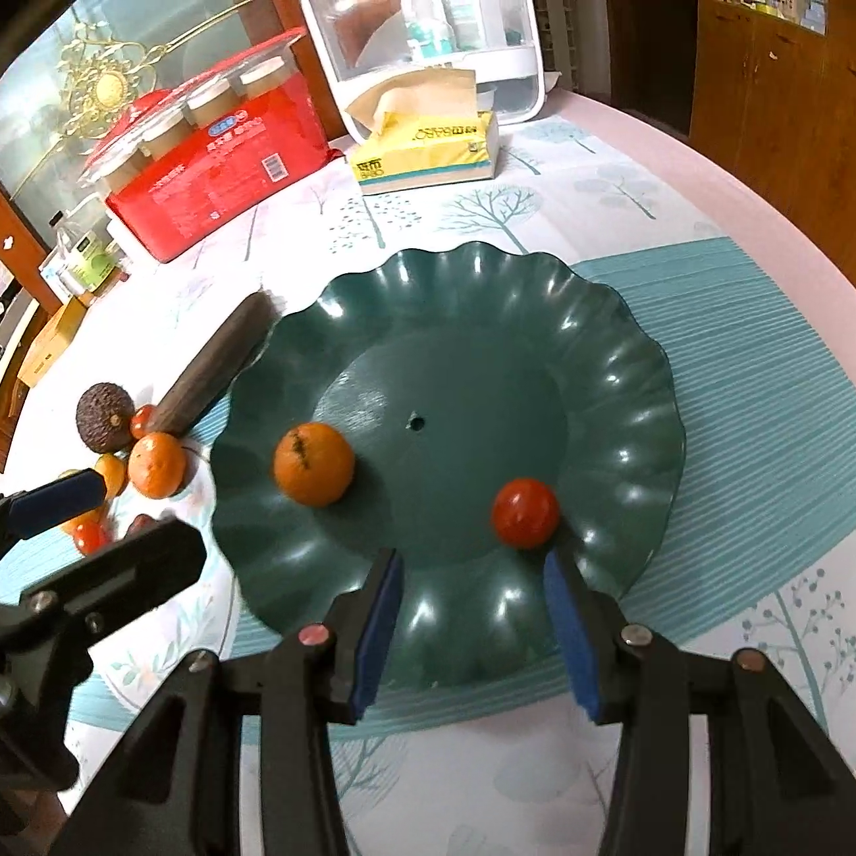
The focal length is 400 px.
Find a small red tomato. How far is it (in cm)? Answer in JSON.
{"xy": [524, 515], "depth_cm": 15.1}
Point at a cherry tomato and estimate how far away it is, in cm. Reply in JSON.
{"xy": [143, 414], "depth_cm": 22.9}
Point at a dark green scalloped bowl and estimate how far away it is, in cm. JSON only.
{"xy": [465, 369], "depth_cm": 21.0}
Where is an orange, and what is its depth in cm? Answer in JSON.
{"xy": [312, 455], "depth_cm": 16.6}
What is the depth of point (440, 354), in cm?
21.8
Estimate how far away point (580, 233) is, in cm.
25.9
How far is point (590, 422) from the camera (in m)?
0.181
